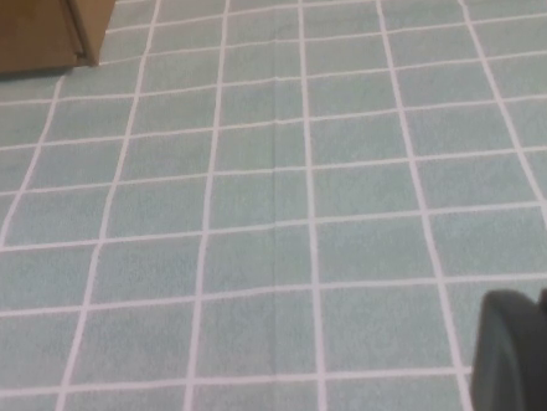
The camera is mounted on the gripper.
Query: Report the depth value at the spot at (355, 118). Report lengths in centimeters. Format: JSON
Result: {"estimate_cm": 39}
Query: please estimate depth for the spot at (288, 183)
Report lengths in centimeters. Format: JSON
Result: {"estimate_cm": 36}
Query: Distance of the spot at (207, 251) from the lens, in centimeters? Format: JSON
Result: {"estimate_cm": 33}
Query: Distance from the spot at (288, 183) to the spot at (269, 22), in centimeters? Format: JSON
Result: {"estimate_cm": 16}
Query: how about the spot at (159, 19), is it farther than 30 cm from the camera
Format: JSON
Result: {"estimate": true}
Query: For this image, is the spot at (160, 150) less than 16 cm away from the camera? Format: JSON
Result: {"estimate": false}
